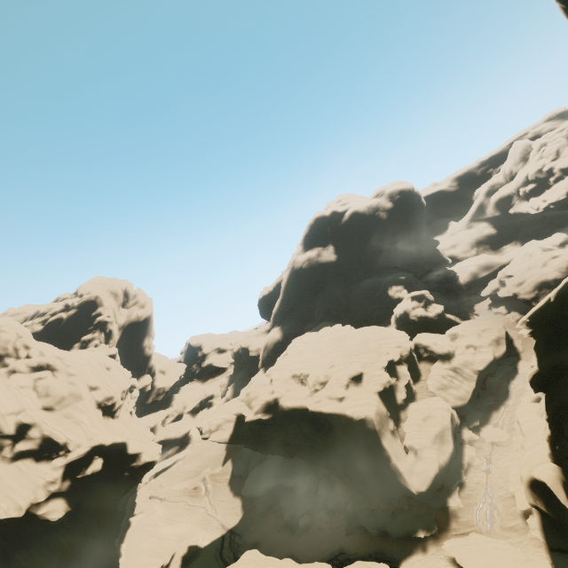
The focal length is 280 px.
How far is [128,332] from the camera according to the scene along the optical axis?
2899 inches

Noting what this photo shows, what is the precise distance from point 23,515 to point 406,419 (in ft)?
144

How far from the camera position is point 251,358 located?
7975 cm

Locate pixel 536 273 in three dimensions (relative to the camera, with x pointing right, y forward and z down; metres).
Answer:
(42.76, 48.09, -1.73)

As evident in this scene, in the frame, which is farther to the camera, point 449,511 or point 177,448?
point 177,448

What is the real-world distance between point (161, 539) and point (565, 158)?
102243 millimetres

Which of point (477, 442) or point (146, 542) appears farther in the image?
point (146, 542)

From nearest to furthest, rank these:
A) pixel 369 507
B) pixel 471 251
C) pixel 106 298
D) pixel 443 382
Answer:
pixel 369 507 < pixel 443 382 < pixel 106 298 < pixel 471 251

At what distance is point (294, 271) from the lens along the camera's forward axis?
257 feet

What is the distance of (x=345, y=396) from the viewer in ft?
124

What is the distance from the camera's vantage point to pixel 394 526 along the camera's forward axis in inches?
1120

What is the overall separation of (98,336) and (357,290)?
59.2 meters

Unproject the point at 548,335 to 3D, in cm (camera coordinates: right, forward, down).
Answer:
(1836, 1975, 361)

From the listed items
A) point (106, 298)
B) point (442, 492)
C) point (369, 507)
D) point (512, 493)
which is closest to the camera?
point (512, 493)

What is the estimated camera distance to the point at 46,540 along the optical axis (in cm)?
3158

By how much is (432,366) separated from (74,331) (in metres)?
69.3

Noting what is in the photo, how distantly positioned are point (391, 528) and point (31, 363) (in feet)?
178

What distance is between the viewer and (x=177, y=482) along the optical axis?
198 ft

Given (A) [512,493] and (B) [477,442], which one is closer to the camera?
(A) [512,493]

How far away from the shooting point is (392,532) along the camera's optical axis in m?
28.1

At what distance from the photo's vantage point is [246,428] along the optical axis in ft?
143

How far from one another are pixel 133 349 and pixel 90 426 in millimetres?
39576

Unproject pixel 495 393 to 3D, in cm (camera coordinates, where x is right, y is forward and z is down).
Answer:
(2772, 3719, 1435)
